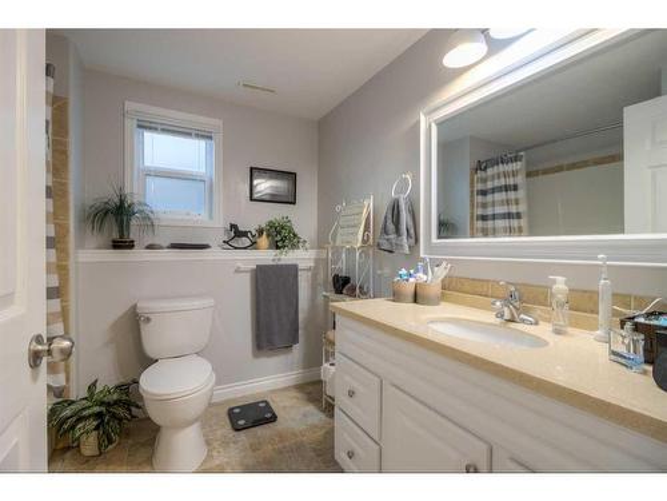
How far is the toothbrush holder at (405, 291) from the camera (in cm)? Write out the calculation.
Opposite edges: (392, 291), (415, 291)
Physical span ~ 11.6 cm
Apparent span = 415 - 392 = 23 px
Focal length ~ 280 px
Depth = focal length * physical span / apparent span = 280 * 11.6 / 23 = 141.2 cm
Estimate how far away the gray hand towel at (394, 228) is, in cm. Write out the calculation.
Opposite edges: (407, 196), (392, 253)
Physical span ~ 32.7 cm
Apparent span = sqrt((407 - 392)**2 + (253 - 196)**2) = 59 px
Depth = focal length * physical span / apparent span = 280 * 32.7 / 59 = 155.2 cm
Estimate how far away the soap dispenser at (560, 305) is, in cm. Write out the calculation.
Opposite edges: (559, 276), (559, 334)
Physical span ~ 19.0 cm
Apparent span = 334 - 276 = 58 px
Depth = focal length * physical span / apparent span = 280 * 19.0 / 58 = 91.7 cm
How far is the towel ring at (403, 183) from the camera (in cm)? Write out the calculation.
Opposite edges: (405, 172), (405, 196)
Physical span ~ 14.0 cm
Apparent span = 196 - 172 = 24 px
Depth = focal length * physical span / apparent span = 280 * 14.0 / 24 = 163.3 cm
